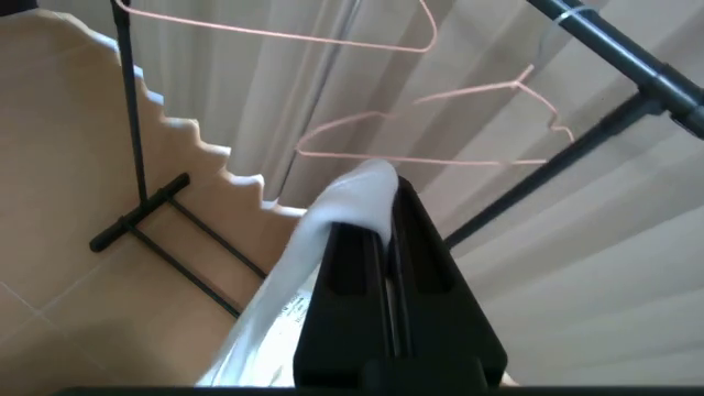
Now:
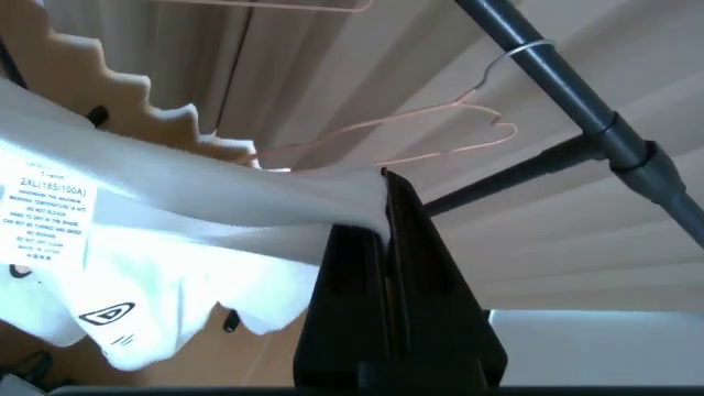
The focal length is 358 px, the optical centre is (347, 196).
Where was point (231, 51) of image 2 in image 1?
[305, 121]
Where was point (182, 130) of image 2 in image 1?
[249, 196]
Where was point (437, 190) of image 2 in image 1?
[493, 255]
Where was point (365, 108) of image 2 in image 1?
[422, 170]
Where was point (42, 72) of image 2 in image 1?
[147, 143]
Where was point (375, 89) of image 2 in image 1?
[432, 151]
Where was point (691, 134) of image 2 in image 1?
out of view
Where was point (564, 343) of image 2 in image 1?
out of view
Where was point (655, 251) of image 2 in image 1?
out of view
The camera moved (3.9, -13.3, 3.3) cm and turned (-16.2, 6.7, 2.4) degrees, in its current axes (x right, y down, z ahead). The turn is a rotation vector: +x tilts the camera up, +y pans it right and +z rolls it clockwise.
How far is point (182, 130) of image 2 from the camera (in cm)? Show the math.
Match in image 1: (249, 196)
Lens distortion: small
Corrected for the turn = (249, 196) rotated by (16.2, -6.7, -2.4) degrees = (195, 95)
Disparity in y = 95 - 130 = -35 px
Pixels from centre = 95 - 196 = -101 px
Depth = (focal length × move down - pixels from centre × move ahead) / disparity = (358 × (-13.3) - (-101) × 3.3) / (-35) = (-4761.4 - (-333.3)) / (-35) = -4428.1 / (-35) = 126.5 cm
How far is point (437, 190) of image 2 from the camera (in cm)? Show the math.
Match in image 1: (493, 255)
Lens distortion: small
Corrected for the turn = (493, 255) rotated by (16.2, -6.7, -2.4) degrees = (446, 148)
Disparity in y = 148 - 190 = -42 px
Pixels from centre = 148 - 196 = -48 px
Depth = (focal length × move down - pixels from centre × move ahead) / disparity = (358 × (-13.3) - (-48) × 3.3) / (-42) = (-4761.4 - (-158.4)) / (-42) = -4603 / (-42) = 109.6 cm
